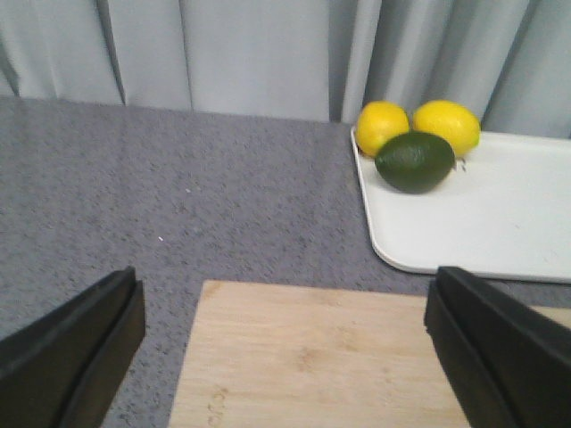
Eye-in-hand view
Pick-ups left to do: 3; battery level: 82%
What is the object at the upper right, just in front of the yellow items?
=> It is a dark green, oval object that looks like an avocado.
Does the camera see point (168, 188) from a shorter distance than the wooden cutting board near (308, 358)? True or false?
=> false
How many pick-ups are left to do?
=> There are 3 pick-ups left to do.
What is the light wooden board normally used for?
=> Cutting food on
Point (287, 270) nearer to the lens than point (351, 188)? True or false?
=> true
I want to know how far point (158, 308) is from the camera.
=> 0.342 meters
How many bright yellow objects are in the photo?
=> There are two bright yellow objects.
